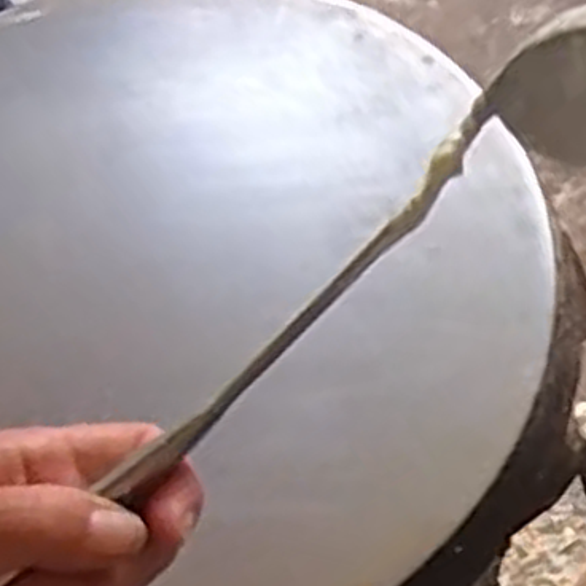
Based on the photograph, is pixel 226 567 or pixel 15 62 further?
pixel 15 62

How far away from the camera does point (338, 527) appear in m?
0.457

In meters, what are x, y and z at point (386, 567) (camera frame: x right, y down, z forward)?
(0.037, 0.109, 0.444)

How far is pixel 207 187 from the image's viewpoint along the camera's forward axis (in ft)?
1.836

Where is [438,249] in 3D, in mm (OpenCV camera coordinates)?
(66, -20, 510)

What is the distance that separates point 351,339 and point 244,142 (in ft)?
0.417

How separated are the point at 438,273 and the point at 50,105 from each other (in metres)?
0.223

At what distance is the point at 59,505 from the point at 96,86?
329mm

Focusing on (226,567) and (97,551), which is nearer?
(97,551)

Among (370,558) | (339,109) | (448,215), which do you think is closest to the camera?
(370,558)

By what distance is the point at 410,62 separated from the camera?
591 mm

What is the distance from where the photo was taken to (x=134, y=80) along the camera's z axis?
1.920 feet

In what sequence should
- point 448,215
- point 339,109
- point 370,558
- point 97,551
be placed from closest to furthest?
1. point 97,551
2. point 370,558
3. point 448,215
4. point 339,109

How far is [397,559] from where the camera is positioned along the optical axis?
44.5cm

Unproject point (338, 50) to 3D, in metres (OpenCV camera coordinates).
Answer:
(0.024, -0.125, 0.593)

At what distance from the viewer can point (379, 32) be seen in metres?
0.602

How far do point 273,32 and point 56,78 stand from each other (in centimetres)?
11.5

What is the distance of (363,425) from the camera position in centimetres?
47.6

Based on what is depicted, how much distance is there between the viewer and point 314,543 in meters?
0.454

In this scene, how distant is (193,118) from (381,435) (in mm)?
194

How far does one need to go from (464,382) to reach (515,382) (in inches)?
0.84

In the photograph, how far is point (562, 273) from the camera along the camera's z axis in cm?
52.3
